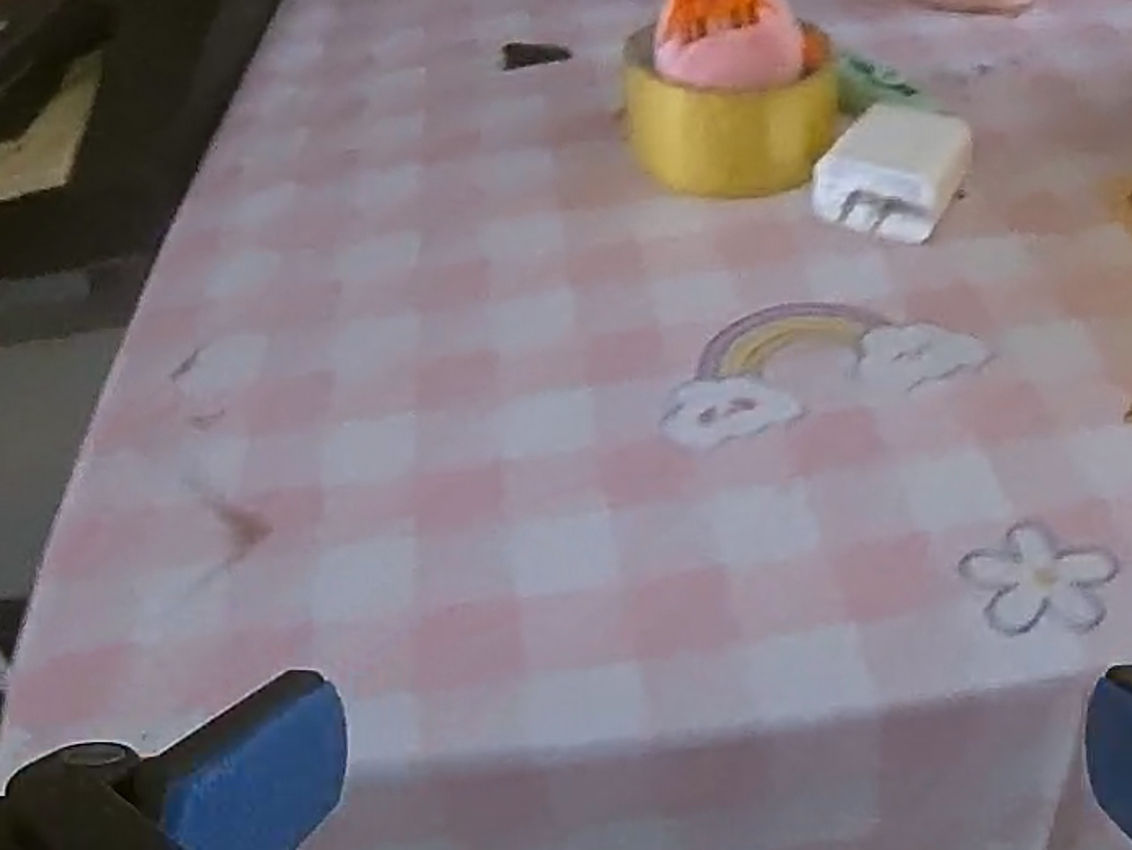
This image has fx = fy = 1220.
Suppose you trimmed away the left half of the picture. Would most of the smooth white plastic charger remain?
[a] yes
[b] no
a
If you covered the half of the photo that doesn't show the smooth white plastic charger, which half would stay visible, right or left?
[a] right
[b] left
a
